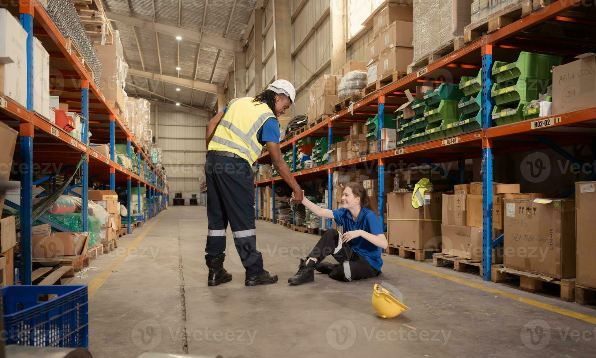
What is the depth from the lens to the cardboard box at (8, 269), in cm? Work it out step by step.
Edges: (7, 250), (7, 285)
Real span across the line of sight ≈ 25.5 cm
Apparent span = 285 − 250 = 35 px
Focal length ≈ 400 px
Depth = focal length × real span / apparent span = 400 × 25.5 / 35 = 291.4 cm
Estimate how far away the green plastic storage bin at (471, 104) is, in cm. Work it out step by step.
Edges: (458, 103), (482, 103)
Real span across the line of sight ≈ 27.2 cm
Apparent span = 482 − 458 = 24 px
Depth = focal length × real span / apparent span = 400 × 27.2 / 24 = 453.3 cm
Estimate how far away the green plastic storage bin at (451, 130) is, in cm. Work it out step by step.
Edges: (442, 132), (460, 127)
Real span across the line of sight ≈ 22.7 cm
Apparent span = √((460 − 442)² + (132 − 127)²) = 19 px
Depth = focal length × real span / apparent span = 400 × 22.7 / 19 = 477.9 cm
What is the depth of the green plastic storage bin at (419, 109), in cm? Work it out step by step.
Edges: (419, 100), (419, 116)
Real span across the line of sight ≈ 23.3 cm
Apparent span = 116 − 100 = 16 px
Depth = focal length × real span / apparent span = 400 × 23.3 / 16 = 582.5 cm
